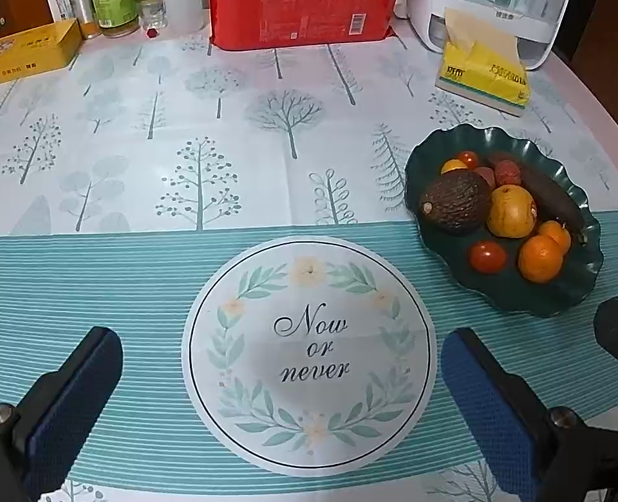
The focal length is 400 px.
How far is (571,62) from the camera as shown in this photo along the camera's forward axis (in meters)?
1.766

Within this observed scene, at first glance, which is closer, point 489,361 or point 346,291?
point 489,361

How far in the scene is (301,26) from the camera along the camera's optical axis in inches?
19.80

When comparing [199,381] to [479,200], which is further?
[479,200]

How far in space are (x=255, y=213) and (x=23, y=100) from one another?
42.7 centimetres

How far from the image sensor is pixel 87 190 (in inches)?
14.39

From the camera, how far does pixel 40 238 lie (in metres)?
0.330

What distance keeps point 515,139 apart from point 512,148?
0.60 inches

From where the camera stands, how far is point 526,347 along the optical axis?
1.021 feet

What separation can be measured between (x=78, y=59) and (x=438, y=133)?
55.5 centimetres

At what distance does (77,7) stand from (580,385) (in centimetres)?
86.4

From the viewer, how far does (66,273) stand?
1.030 feet

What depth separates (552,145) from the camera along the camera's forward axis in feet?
1.528

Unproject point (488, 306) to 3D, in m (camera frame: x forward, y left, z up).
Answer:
(0.331, -0.163, -0.052)

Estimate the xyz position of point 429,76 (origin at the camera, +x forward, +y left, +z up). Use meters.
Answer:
(0.520, -0.180, 0.249)

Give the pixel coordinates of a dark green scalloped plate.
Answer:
(569, 294)

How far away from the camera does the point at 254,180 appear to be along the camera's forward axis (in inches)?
15.31

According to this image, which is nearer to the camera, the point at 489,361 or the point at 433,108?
the point at 489,361
